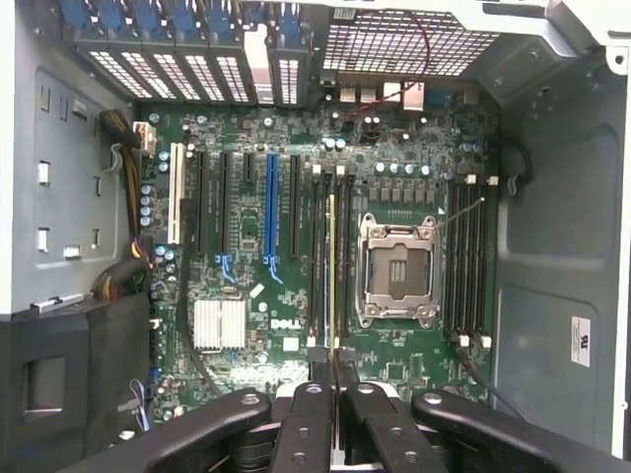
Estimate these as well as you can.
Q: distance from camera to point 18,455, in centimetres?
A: Somewhere near 19.9 centimetres.
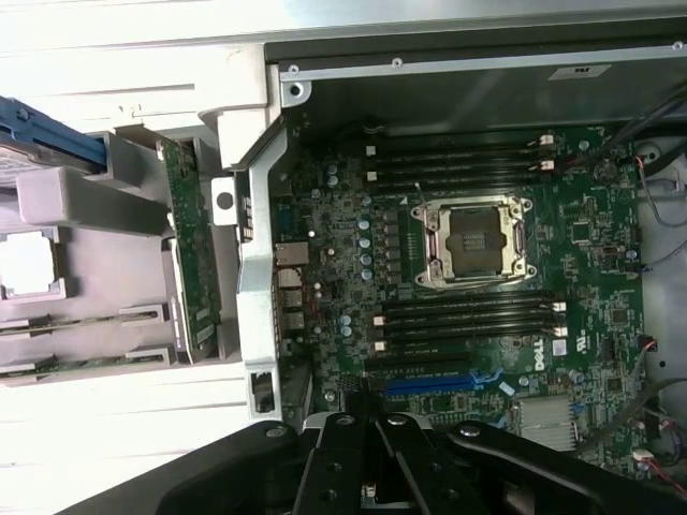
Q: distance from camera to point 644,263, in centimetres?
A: Somewhere near 35.9 centimetres.
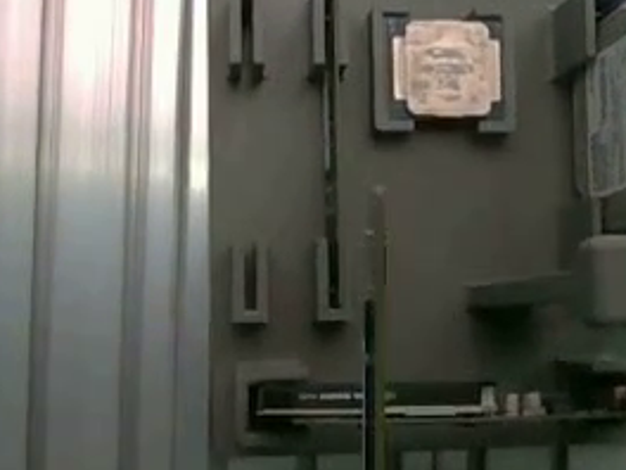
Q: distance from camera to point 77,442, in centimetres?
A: Somewhere near 40.6 centimetres.
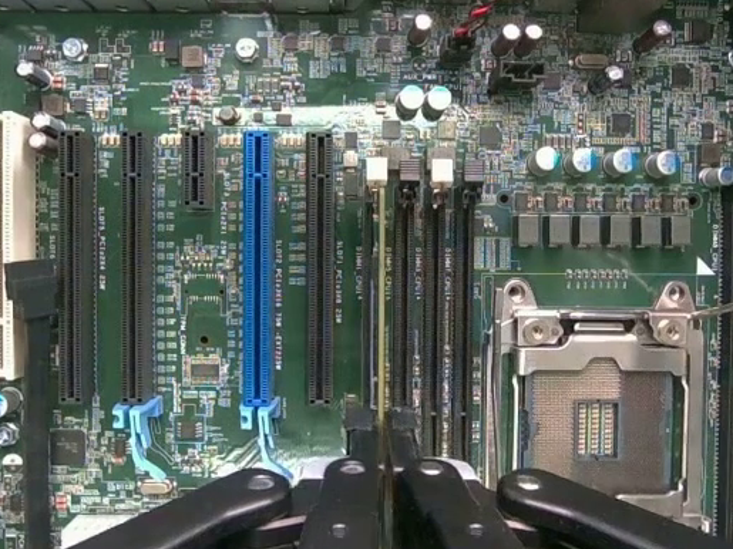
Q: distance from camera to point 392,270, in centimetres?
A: Somewhere near 19.1 centimetres.
